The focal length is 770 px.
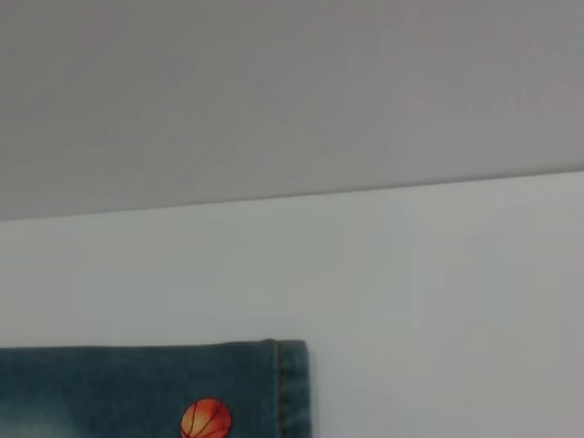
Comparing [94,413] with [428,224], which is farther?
[428,224]

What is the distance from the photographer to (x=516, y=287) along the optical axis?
0.41m

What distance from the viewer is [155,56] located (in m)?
0.42

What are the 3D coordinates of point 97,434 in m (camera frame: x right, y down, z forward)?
(-0.096, 0.107, 0.373)

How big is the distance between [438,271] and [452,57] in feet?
0.38

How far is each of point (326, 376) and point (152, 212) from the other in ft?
0.63

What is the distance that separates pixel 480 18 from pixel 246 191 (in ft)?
0.59

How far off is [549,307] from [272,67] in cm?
19.0

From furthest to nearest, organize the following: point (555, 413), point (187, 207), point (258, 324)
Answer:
point (187, 207)
point (258, 324)
point (555, 413)

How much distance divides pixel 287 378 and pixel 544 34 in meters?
0.21

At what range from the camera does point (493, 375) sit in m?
0.37

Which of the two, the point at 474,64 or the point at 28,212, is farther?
the point at 28,212

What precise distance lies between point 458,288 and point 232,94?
0.16m

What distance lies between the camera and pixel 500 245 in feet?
1.44

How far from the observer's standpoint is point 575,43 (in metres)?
0.39

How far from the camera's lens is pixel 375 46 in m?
0.40

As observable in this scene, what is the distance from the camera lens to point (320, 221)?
1.577 feet

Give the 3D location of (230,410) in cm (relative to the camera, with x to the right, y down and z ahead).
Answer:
(-3.0, 9.3, 36.8)

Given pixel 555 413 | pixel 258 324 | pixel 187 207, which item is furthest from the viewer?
pixel 187 207

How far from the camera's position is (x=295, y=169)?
0.47m

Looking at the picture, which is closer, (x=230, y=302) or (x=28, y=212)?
(x=230, y=302)

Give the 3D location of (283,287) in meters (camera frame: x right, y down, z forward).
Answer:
(-0.005, 0.040, 0.446)

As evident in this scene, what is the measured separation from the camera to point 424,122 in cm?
43.7
